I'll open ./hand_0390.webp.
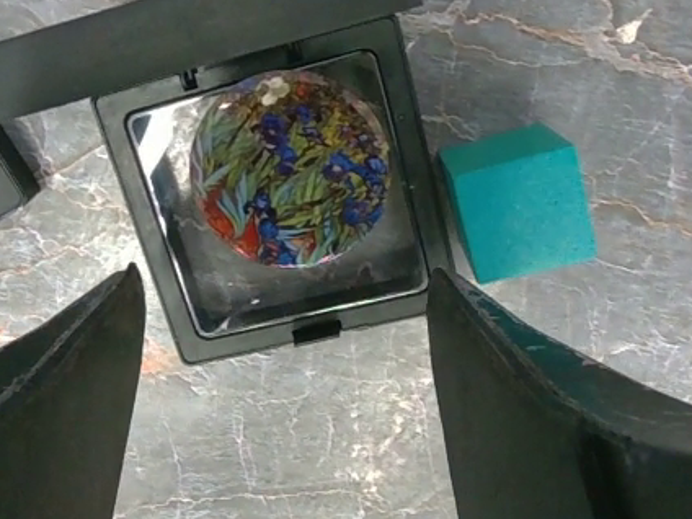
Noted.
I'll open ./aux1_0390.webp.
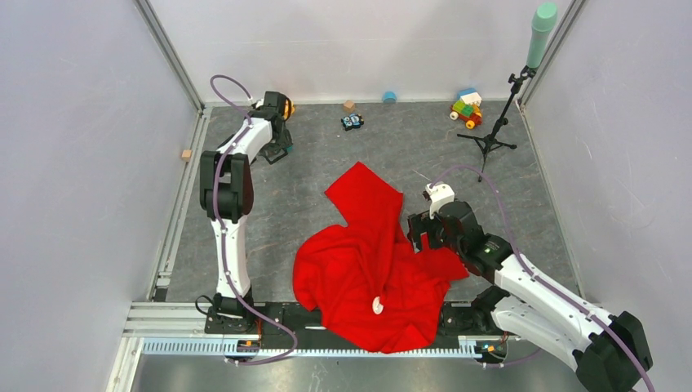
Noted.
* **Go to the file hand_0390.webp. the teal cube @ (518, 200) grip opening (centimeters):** 2.6
